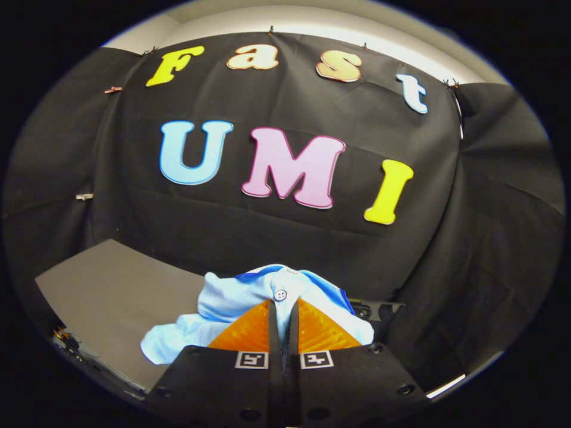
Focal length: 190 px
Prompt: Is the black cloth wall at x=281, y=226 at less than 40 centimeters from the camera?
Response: No.

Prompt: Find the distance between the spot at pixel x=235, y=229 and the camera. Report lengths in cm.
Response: 78.2 centimeters.

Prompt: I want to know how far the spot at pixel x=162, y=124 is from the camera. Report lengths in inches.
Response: 25.7 inches.

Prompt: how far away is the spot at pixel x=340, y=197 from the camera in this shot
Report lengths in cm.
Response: 73.9 centimeters.

